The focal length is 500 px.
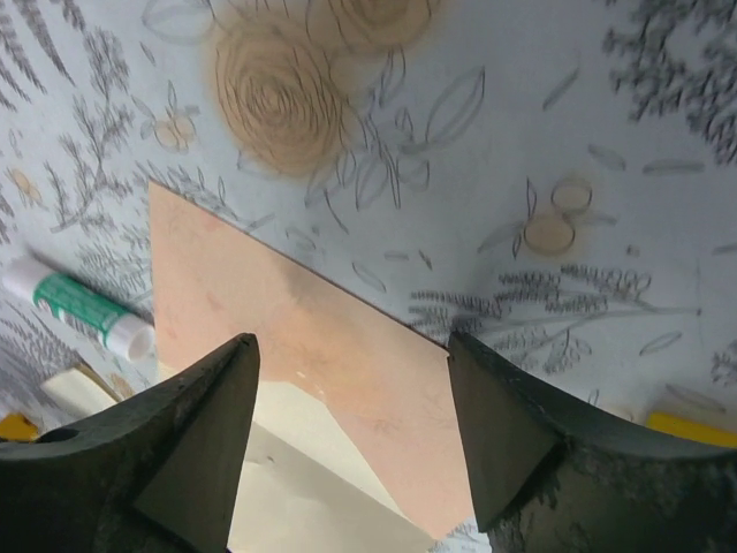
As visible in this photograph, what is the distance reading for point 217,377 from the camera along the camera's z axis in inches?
4.14

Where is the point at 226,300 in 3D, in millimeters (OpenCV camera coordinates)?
(-56, 9, 195)

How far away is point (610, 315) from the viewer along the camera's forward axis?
12.3 cm

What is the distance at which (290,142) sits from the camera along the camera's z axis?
13.7 cm

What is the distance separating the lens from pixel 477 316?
0.143 metres

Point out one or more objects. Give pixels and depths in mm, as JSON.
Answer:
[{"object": "envelope", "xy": [324, 347], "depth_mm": 183}]

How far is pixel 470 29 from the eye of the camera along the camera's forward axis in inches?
3.98

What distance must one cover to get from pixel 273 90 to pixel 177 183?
58 mm

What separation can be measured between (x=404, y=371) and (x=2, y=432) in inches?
18.24

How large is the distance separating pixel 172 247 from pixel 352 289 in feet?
0.261

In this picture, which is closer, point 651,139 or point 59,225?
point 651,139

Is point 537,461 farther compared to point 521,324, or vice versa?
point 521,324

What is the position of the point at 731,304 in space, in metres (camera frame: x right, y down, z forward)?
(0.079, 0.006, 0.109)

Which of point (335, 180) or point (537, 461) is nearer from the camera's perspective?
point (537, 461)

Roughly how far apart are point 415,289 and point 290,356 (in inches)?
2.81

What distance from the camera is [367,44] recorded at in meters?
0.112

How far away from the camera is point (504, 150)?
0.112 m

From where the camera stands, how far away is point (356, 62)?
0.116 metres
